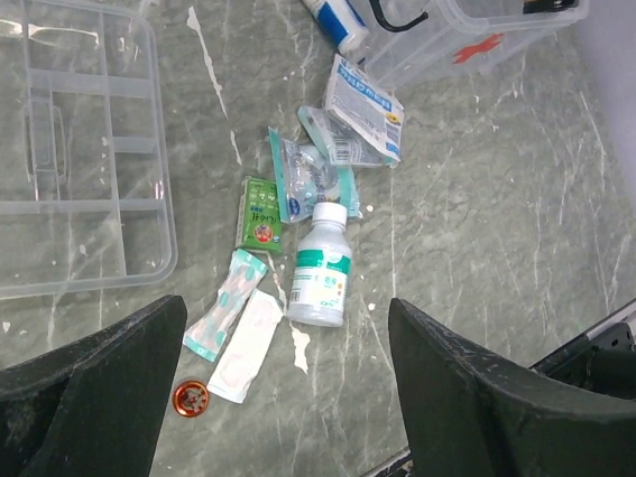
For this image, determine the depth of the blue-and-white tube at [330, 11]. Give it in cm. Answer in JSON. -> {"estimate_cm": 41.4}
For this image, determine the depth of the small red cap at [192, 399]. Give it in cm. Answer in JSON. -> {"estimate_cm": 31.3}
For this image, determine the depth of the white bottle at [320, 280]. Give it in cm. Answer in JSON. -> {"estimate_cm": 34.1}
For this image, determine the depth of pixel [537, 250]. Give it in cm. Answer in JSON. -> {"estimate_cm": 54.5}
For this image, determine the depth of pixel [634, 382]. Give it in cm. Answer in JSON. -> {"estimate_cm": 47.9}
For this image, determine the depth of pixel [567, 405]. Give it in cm. Answer in JSON. -> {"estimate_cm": 6.1}
What margin of depth does pixel [527, 109] have over pixel [383, 468]? Give it in cm. Answer in JSON. -> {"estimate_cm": 20.3}
depth from camera for pixel [36, 428]
Give it in cm. Answer in JSON. -> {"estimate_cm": 6.6}
